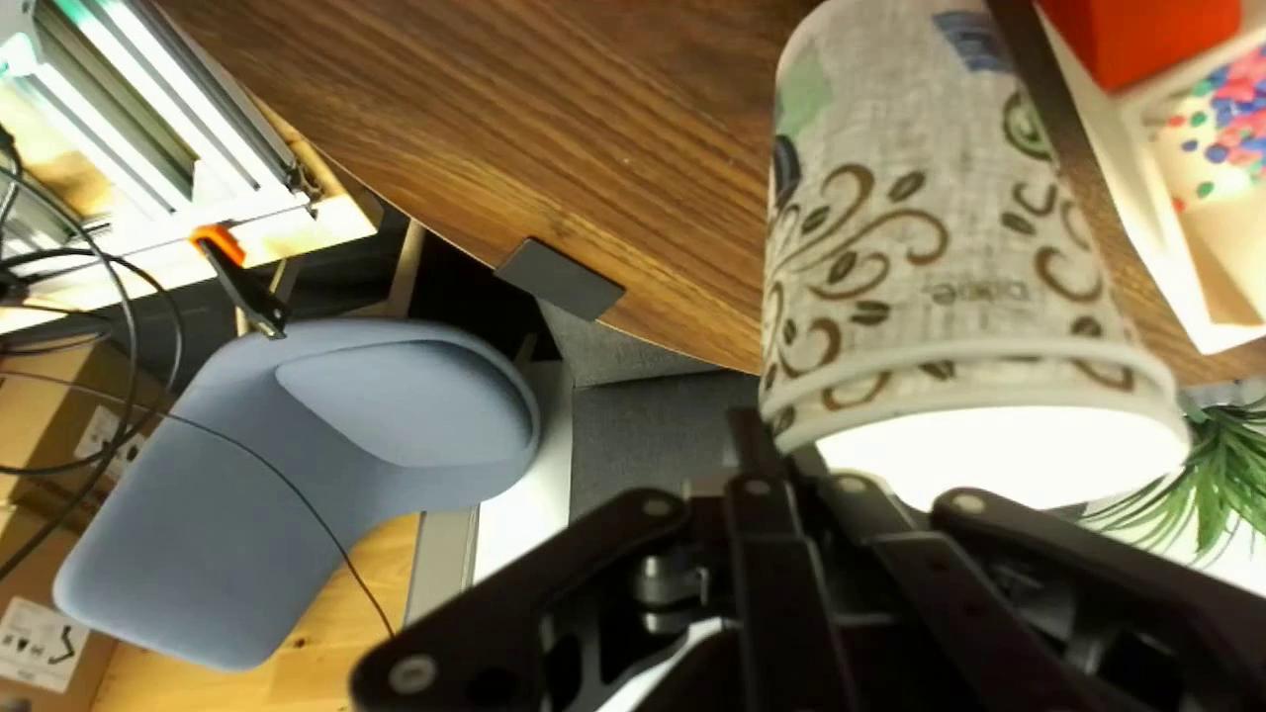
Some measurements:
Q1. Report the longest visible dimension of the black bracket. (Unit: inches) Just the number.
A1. 2.0

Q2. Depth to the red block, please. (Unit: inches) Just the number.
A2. 6.8

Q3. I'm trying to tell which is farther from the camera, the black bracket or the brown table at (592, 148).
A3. black bracket

